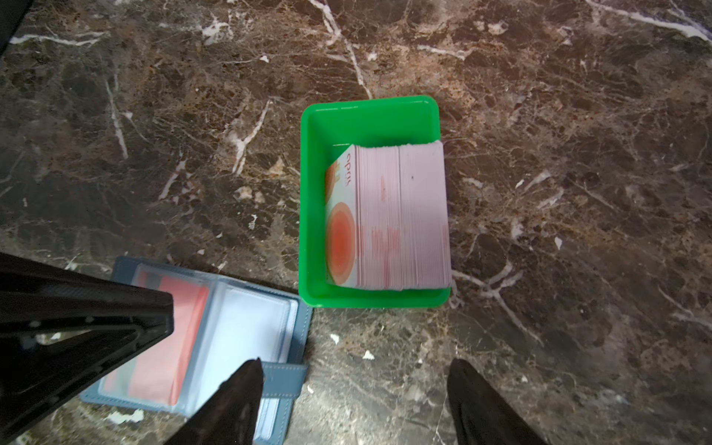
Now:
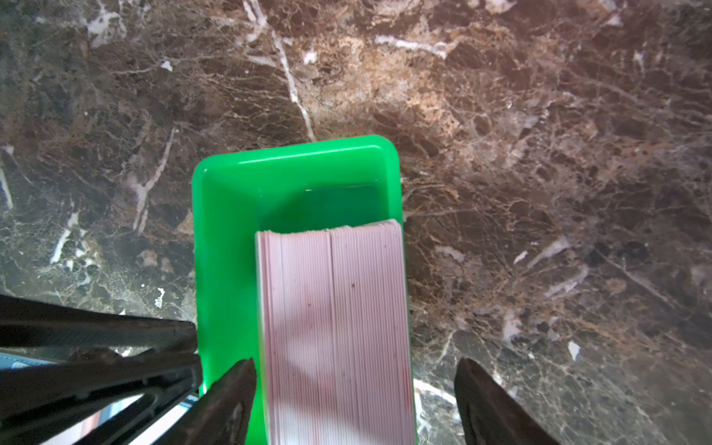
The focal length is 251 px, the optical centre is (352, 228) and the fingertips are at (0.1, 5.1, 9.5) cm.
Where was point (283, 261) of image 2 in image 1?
[368, 164]
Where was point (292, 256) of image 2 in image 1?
[373, 161]
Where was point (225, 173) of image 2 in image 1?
[322, 117]
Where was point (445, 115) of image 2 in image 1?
[466, 94]
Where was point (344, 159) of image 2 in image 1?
[402, 112]
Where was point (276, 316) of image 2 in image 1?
[362, 196]
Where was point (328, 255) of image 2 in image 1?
[397, 159]
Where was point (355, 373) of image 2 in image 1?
[412, 230]
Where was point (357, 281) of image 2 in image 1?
[415, 175]
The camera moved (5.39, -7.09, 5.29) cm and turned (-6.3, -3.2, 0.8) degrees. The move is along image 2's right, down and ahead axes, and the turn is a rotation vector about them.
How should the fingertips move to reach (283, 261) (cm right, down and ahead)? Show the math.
Same point in image 1: (368, 164)
Lens distortion: small
Without the rotation = (368, 164) rotated by (6.3, 3.2, -0.8) degrees = (382, 133)
Disparity in y = 133 - 261 = -128 px
Pixels from centre = 133 - 228 = -95 px
Depth = (focal length * move down - pixels from centre * move ahead) / disparity = (251 * (-7.09) - (-95) * 5.29) / (-128) = (-1779.59 - (-502.55)) / (-128) = -1277.04 / (-128) = 10.0 cm
Right of the camera = (x - centre x) * depth / focal length = (283 - 352) * 10.0 / 251 = -2.7 cm
Down from the camera = (y - centre y) * depth / focal length = (261 - 228) * 10.0 / 251 = 1.3 cm
Offset = (right, down, depth) - fingertips = (-2.7, 1.3, 10.0) - (0.1, 5.1, 9.5) = (-2.8, -3.8, 0.5) cm
Would closing now pinch that exact spot? no
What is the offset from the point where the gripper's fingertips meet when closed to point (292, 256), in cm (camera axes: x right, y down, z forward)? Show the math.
Same point in image 1: (373, 161)
Lens distortion: small
Without the rotation = (373, 161) rotated by (6.3, 3.2, -0.8) degrees = (387, 129)
Disparity in y = 129 - 256 = -127 px
Pixels from centre = 129 - 228 = -99 px
Depth = (focal length * move down - pixels from centre * move ahead) / disparity = (251 * (-7.09) - (-99) * 5.29) / (-127) = (-1779.59 - (-523.71)) / (-127) = -1255.88 / (-127) = 9.9 cm
Right of the camera = (x - centre x) * depth / focal length = (292 - 352) * 9.9 / 251 = -2.4 cm
Down from the camera = (y - centre y) * depth / focal length = (256 - 228) * 9.9 / 251 = 1.1 cm
Offset = (right, down, depth) - fingertips = (-2.4, 1.1, 9.9) - (0.1, 5.1, 9.5) = (-2.5, -4.0, 0.4) cm
Would closing now pinch that exact spot? no
